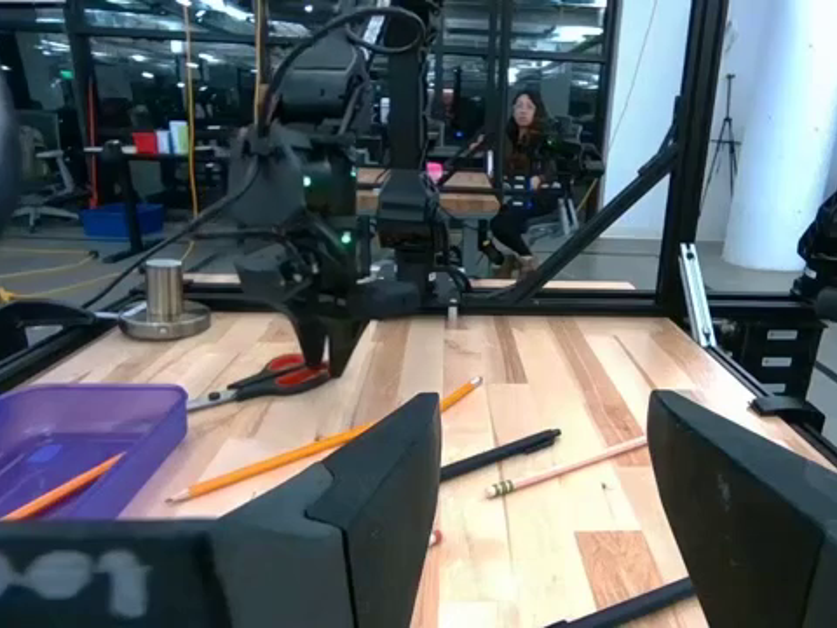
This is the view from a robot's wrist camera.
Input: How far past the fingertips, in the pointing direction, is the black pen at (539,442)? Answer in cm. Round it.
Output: Around 31 cm
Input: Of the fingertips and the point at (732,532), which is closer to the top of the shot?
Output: The fingertips
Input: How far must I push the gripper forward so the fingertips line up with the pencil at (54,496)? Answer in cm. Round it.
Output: Around 21 cm
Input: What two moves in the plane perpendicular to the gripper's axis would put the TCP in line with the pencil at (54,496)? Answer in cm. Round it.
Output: Left 30 cm / down 18 cm
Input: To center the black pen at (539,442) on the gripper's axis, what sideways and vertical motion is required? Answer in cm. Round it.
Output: Right 2 cm / down 20 cm
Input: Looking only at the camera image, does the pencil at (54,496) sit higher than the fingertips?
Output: No
